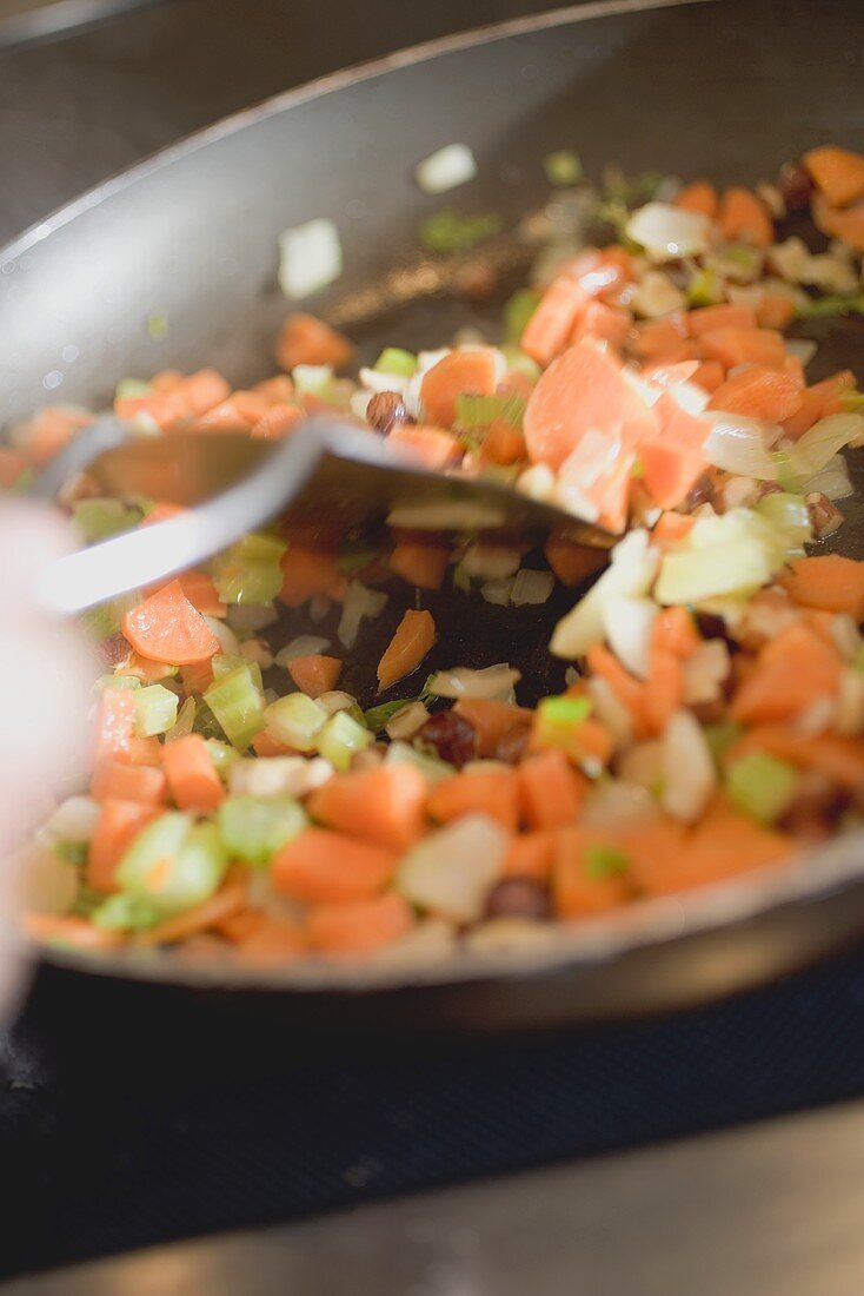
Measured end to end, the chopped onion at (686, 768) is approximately 1.7 cm.
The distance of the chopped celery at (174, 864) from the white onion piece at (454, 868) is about 4.6 cm.
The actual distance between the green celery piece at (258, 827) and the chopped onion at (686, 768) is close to 6.7 cm.
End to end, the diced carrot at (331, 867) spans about 1.9 cm.
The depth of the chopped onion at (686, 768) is 23.4 cm.
